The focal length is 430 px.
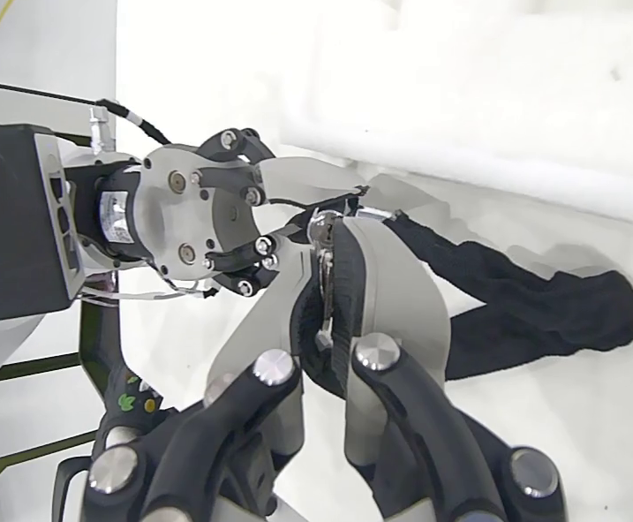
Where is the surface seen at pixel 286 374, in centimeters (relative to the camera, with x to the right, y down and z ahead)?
(-0.6, 2.3, 8.3)

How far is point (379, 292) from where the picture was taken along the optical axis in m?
0.098

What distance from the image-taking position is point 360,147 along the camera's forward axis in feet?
0.761

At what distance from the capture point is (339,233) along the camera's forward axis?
0.118m

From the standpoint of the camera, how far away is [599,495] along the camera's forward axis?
199 millimetres

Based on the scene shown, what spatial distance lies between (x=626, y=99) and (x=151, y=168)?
222mm

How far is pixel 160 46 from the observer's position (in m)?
0.466

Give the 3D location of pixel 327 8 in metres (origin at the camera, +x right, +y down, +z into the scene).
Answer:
(0.004, -0.150, 0.246)

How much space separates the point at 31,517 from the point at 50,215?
5.121 metres

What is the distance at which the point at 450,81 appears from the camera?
19.8cm

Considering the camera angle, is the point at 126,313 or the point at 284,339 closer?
the point at 284,339

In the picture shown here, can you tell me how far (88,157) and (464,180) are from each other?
215 mm

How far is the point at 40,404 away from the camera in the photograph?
352.8 centimetres

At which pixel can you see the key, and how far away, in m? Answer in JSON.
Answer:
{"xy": [324, 313], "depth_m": 0.119}

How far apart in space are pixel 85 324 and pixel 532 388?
1274mm

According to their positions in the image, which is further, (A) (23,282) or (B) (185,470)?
(A) (23,282)

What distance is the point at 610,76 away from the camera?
151mm

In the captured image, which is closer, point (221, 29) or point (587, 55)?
point (587, 55)
